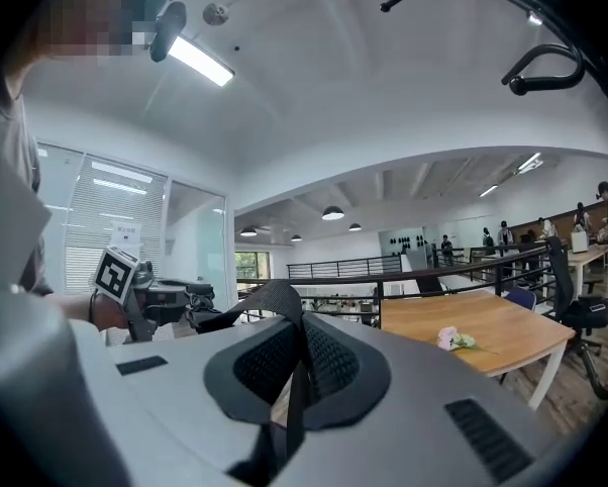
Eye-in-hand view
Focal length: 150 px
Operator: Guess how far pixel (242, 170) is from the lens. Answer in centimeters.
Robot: I'd say 253.0 centimeters.
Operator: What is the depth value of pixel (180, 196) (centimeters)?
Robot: It's roughly 182.2 centimeters from the lens.
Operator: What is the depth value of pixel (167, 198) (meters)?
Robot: 1.577 meters or so.
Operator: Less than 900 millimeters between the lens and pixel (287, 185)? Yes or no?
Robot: No.
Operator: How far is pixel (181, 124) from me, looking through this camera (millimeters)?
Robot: Looks like 1642 millimeters.
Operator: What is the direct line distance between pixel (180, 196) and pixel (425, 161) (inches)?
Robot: About 126.4 inches apart.
